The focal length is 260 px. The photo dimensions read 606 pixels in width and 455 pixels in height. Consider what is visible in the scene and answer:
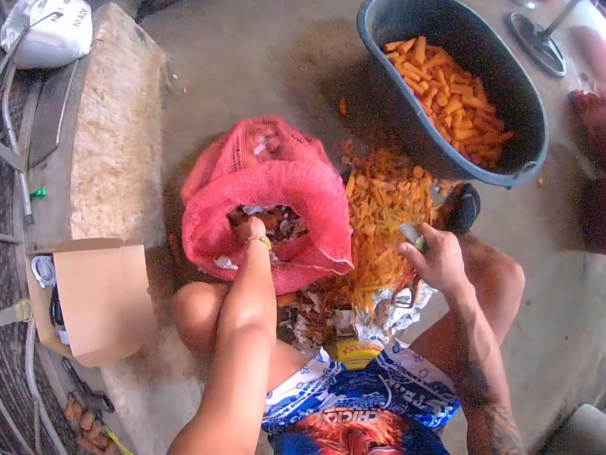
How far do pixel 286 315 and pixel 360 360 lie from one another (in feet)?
1.077

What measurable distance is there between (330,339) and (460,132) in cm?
80.7

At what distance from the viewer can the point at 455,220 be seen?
30.70 inches

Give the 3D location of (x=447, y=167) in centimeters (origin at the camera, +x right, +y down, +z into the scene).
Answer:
(50.3, -20.8, 79.0)

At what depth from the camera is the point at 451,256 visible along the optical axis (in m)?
0.359

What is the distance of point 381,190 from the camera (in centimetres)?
77.1

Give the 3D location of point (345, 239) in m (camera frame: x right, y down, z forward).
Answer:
(0.100, 0.028, 0.620)

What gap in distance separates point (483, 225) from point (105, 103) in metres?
1.484

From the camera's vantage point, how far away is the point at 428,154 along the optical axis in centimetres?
79.9

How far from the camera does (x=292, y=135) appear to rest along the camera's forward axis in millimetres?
645

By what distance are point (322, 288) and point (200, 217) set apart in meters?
0.421

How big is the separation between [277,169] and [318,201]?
0.398ft

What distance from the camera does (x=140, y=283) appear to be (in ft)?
1.930

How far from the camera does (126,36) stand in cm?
72.4

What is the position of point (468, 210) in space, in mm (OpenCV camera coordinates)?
(569, -59, 768)

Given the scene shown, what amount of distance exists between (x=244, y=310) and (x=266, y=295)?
0.068 m

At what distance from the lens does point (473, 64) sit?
68.8cm

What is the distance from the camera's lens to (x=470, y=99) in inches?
27.41
